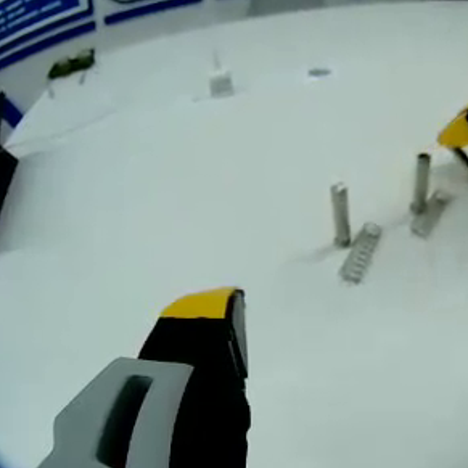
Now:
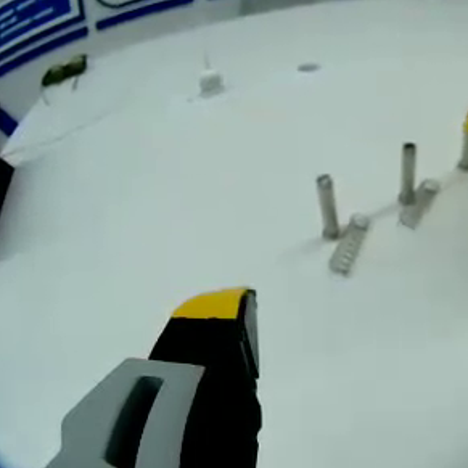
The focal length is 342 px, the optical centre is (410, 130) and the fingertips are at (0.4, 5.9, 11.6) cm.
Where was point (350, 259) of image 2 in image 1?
[362, 267]
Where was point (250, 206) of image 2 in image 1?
[258, 211]
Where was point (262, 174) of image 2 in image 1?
[272, 178]
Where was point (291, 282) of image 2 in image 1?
[300, 288]
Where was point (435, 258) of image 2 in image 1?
[445, 268]
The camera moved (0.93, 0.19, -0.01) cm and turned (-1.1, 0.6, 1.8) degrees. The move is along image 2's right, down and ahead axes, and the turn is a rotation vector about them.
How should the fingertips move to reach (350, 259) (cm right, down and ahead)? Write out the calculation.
Same point in image 1: (362, 267)
Lens distortion: too large to triangulate
Depth ≈ 24.4 cm
Right of the camera ≈ -4.6 cm
Down from the camera ≈ 9.8 cm
From the fingertips = (right, down, depth) - fingertips = (-4.6, 9.8, 24.4) - (0.4, 5.9, 11.6) = (-5.0, 3.9, 12.8) cm
If I closed now, would that point be between the fingertips? no
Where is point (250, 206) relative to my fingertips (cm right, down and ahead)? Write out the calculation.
Same point in image 1: (258, 211)
Lens distortion: too large to triangulate
Depth ≈ 28.5 cm
Right of the camera ≈ -14.8 cm
Down from the camera ≈ 7.0 cm
From the fingertips = (right, down, depth) - fingertips = (-14.8, 7.0, 28.5) - (0.4, 5.9, 11.6) = (-15.2, 1.1, 16.9) cm
If I closed now, would that point be between the fingertips? no
